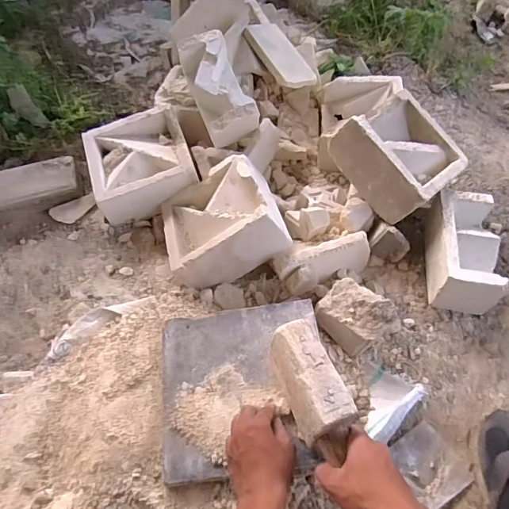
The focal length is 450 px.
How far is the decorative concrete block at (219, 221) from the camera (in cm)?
84.9
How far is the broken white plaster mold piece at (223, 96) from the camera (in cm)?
93.1
